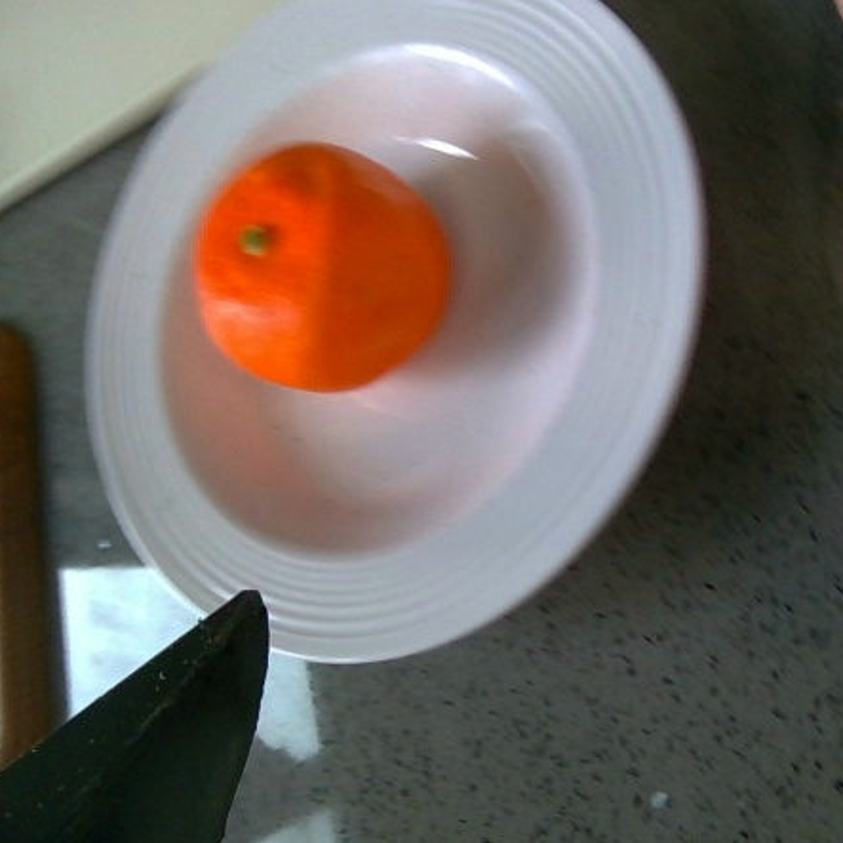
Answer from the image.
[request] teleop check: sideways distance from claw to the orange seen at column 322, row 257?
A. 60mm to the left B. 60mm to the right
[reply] A
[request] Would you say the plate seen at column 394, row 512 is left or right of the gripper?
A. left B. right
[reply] A
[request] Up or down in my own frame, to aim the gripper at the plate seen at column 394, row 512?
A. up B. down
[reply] B
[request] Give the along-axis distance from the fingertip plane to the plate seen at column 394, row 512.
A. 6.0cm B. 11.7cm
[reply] B
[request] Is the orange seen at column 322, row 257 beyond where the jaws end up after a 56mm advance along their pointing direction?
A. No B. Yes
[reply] B
